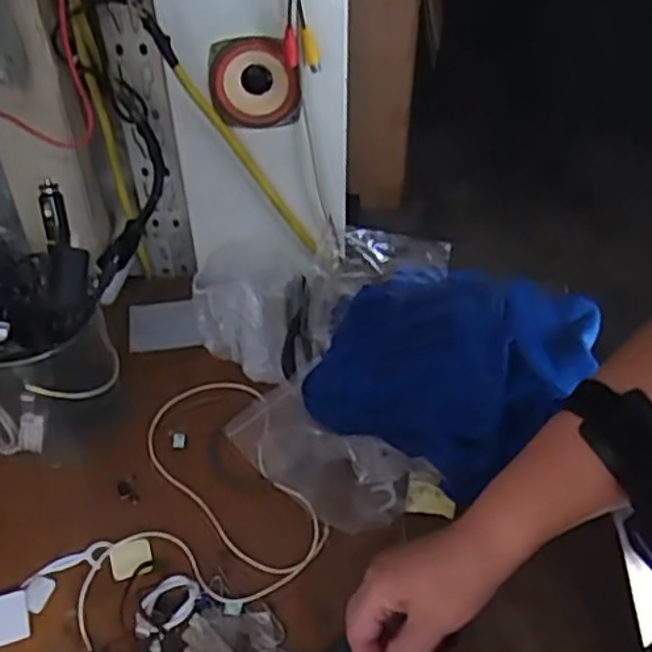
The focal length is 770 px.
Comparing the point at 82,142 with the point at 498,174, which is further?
the point at 498,174

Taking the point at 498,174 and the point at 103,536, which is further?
the point at 498,174

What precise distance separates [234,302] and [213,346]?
1.85 inches

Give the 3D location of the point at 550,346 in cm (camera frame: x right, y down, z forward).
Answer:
(18.9, 2.0, 67.1)

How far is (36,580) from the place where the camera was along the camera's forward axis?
53.8cm

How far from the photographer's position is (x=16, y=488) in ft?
1.948

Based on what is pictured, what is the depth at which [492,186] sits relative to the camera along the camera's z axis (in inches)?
79.48

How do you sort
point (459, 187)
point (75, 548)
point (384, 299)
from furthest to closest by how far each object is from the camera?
point (459, 187) > point (384, 299) > point (75, 548)

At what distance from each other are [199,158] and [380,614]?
41.8cm

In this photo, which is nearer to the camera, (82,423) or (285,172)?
(82,423)

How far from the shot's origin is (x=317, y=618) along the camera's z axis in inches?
20.60

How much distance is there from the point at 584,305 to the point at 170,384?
1.217ft

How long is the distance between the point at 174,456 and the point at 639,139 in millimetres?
1792

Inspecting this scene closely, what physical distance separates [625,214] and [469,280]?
4.870 feet

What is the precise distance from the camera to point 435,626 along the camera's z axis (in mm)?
420

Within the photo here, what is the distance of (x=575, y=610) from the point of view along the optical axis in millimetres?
541

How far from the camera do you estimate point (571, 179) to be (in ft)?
6.726

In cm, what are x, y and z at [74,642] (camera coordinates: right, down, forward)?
(-17.6, 22.1, 50.7)

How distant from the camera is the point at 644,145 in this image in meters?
2.061

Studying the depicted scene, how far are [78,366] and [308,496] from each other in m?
0.227

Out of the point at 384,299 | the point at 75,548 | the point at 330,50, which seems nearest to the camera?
the point at 75,548

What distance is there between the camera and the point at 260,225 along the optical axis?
2.367ft

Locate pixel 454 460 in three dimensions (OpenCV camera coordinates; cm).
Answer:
(9.5, 10.2, 57.6)
